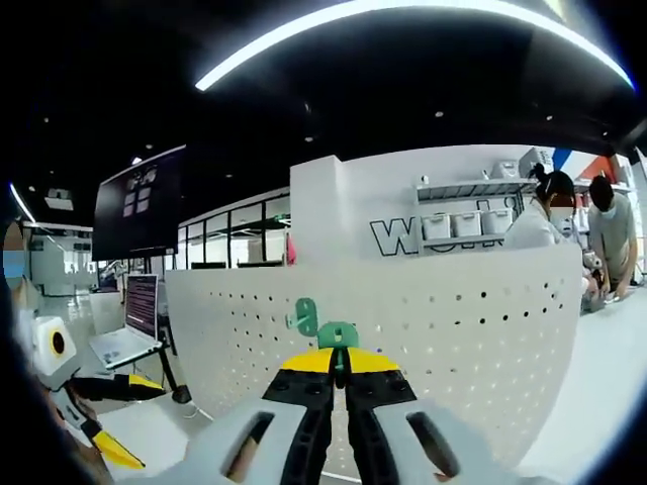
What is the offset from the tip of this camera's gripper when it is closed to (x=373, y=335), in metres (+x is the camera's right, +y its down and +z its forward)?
(0.026, 0.032, 0.070)

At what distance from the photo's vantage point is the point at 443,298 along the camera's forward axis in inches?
6.90

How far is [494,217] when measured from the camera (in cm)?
166.0

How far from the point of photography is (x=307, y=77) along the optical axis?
1.597m

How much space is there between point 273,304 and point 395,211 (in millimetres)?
2579

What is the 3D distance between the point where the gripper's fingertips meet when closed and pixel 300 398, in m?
0.073

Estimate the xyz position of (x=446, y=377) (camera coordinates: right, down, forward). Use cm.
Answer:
(11.2, 13.1, 16.7)

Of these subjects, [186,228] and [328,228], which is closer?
[328,228]

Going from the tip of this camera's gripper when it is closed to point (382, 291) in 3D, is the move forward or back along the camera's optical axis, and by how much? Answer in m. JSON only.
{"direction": "forward", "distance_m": 0.069}

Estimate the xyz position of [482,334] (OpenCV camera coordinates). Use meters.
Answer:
(0.141, 0.083, 0.157)

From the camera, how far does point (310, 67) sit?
1.475 m

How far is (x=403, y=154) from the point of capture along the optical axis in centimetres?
258.6

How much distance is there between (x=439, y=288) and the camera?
0.177 m

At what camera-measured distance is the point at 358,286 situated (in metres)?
0.206

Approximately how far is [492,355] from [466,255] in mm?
109

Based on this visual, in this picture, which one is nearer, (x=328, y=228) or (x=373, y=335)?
(x=373, y=335)

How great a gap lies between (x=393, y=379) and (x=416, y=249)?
262.9cm

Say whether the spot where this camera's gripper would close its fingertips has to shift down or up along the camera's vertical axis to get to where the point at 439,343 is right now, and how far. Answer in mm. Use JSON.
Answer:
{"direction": "down", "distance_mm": 35}

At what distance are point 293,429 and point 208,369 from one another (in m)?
0.390

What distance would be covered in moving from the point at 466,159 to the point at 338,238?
6.646 ft

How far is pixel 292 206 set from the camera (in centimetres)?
295.0

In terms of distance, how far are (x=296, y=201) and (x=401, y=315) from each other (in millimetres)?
2895

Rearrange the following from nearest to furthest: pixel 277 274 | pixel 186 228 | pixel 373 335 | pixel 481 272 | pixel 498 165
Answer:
pixel 481 272, pixel 373 335, pixel 277 274, pixel 498 165, pixel 186 228

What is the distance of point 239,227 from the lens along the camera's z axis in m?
4.216

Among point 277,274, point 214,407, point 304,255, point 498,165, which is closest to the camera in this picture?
point 277,274

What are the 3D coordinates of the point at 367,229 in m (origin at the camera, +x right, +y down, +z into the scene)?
(0.412, -0.240, 2.760)
